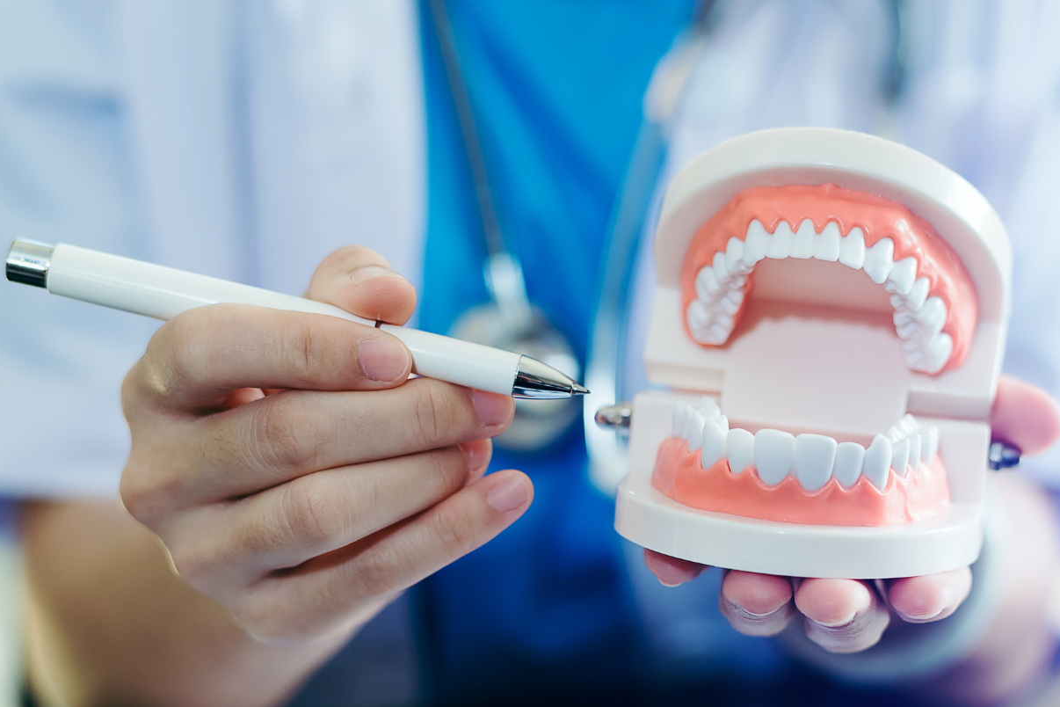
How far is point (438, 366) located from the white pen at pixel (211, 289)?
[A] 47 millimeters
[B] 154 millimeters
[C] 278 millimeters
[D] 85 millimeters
A
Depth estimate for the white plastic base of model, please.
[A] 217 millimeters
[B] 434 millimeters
A
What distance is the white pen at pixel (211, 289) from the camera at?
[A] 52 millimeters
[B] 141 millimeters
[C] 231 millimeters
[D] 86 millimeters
C
